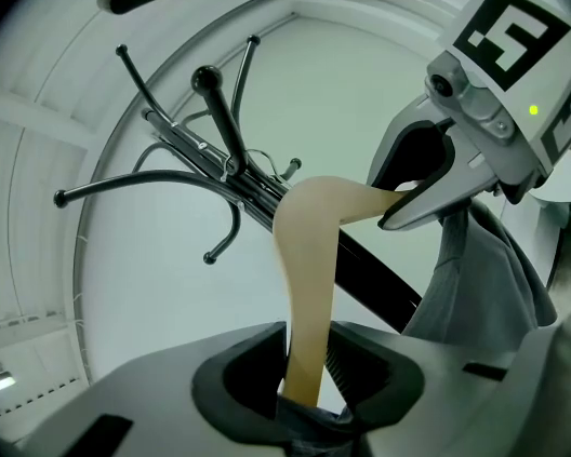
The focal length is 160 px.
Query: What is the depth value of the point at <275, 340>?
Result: 0.080 m.
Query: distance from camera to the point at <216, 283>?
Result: 0.593 m.
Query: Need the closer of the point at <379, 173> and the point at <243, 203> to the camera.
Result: The point at <379, 173>.
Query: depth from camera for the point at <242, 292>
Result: 0.559 m.
